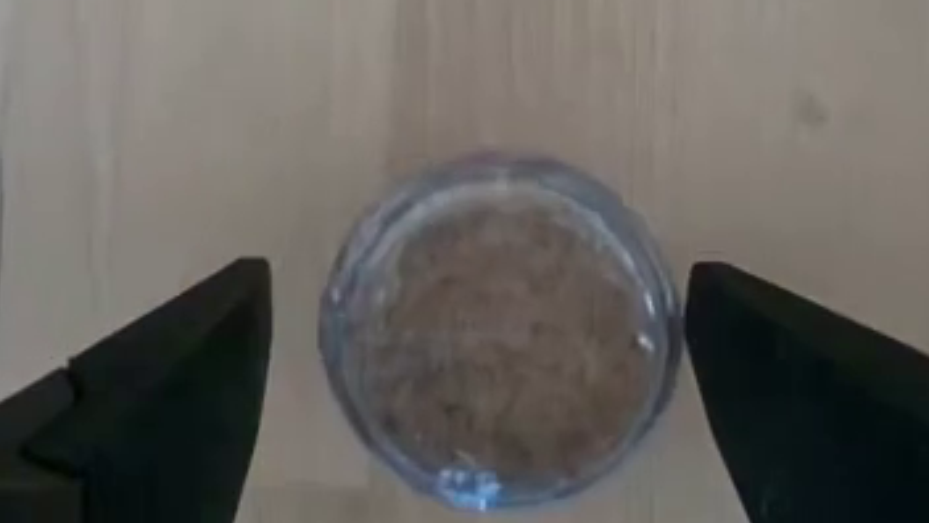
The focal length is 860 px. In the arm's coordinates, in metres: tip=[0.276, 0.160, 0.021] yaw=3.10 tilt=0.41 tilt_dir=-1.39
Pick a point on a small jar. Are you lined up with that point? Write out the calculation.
Small jar: at (497, 326)
Going straight down, the gripper lands at: (490, 300)
Offset right in the picture ~ 0.000 m
Offset up in the picture ~ 0.000 m
Picture right, in the arm's axes = (cos(yaw), sin(yaw)) = (cos(3.10), sin(3.10)) = (-0.999, 0.042)
Picture up, in the arm's axes = (-sin(yaw), cos(yaw)) = (-0.042, -0.999)
Move = offset right * picture right + offset up * picture up = 0.000 * (-0.999, 0.042) + 0.000 * (-0.042, -0.999) = (0.000, 0.000) m
Target = tip + move = (0.276, 0.160) + (0.000, 0.000) = (0.276, 0.160) m
Length of the move = sqrt(0.000**2 + 0.000**2) = 0.000 m
Lined up (within 0.02 m)? 0.000 < 0.02, so yes
